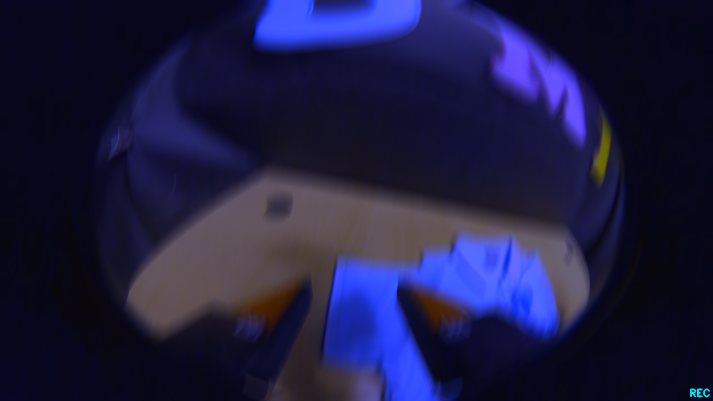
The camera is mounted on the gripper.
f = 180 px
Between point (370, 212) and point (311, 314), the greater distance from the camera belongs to point (370, 212).
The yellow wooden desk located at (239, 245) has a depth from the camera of 8.3 inches.
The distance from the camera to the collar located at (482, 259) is 9.1 inches.
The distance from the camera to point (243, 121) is 10.5 inches.
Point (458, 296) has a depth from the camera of 6.8 inches.
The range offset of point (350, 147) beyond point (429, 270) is 3.1 inches.
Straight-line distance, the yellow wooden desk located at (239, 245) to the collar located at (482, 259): 14.9 inches.
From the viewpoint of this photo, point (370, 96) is 8.3 inches away.
